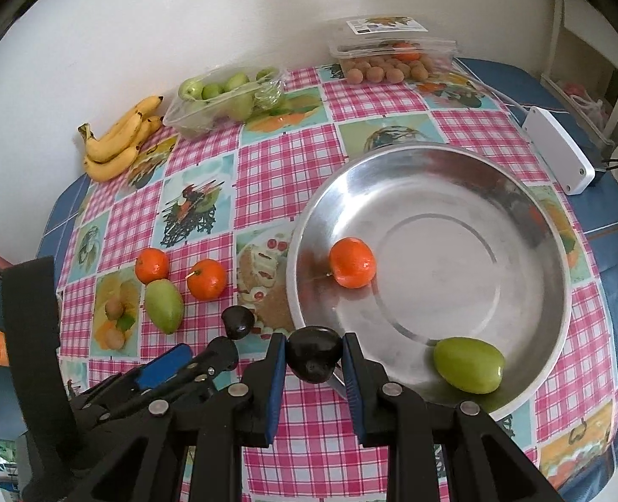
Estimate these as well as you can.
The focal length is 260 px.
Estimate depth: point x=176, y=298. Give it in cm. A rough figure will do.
21 cm

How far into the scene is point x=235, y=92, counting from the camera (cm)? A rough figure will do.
28 cm

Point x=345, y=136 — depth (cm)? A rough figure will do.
27 cm

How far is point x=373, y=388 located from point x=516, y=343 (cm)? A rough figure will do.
16 cm

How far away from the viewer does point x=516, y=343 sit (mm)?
144 mm

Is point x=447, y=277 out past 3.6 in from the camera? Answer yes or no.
Yes

